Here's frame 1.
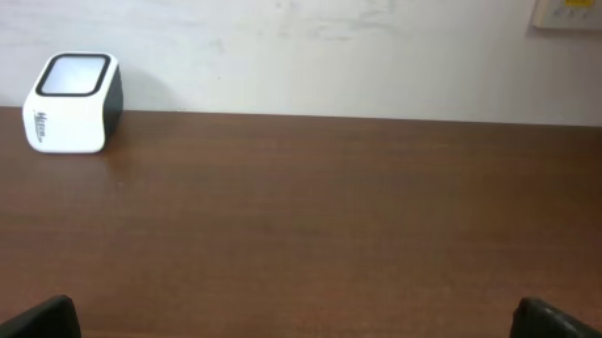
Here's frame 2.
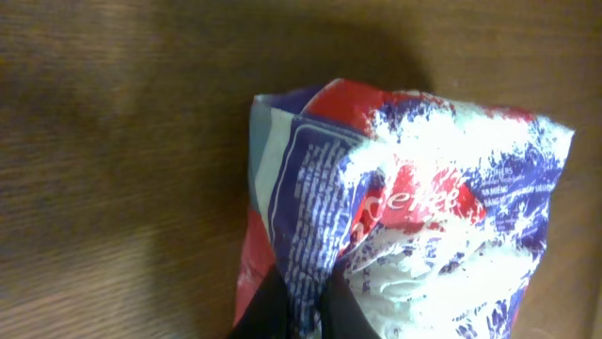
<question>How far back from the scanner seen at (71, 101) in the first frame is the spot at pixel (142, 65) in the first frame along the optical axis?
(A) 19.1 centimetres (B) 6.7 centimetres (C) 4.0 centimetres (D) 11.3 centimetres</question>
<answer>D</answer>
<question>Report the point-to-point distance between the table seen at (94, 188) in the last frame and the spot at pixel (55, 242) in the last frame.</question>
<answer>1.8 centimetres.</answer>
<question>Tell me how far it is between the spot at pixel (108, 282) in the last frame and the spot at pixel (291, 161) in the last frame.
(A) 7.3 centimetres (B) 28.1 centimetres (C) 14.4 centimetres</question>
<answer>A</answer>
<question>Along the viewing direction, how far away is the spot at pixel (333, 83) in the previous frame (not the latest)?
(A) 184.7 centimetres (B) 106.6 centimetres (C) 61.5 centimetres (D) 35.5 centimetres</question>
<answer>C</answer>
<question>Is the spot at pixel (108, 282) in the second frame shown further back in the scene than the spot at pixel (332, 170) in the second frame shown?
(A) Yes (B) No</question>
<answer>A</answer>
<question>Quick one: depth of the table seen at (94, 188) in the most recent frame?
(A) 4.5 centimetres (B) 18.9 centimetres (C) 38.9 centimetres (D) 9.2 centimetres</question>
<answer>D</answer>
